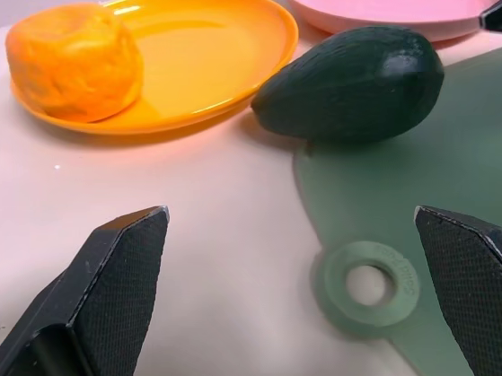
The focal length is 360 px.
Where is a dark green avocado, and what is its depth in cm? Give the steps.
Pixel: (368, 83)
Endpoints: (263, 84), (441, 84)
Size in the image = 441 - 263 = 178 px
True size ~ 8.3 cm
Depth = focal length * true size / size in the image = 360 * 8.3 / 178 = 16.8 cm
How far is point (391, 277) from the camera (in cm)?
13.5
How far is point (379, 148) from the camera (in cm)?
18.8
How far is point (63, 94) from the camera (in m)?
0.19
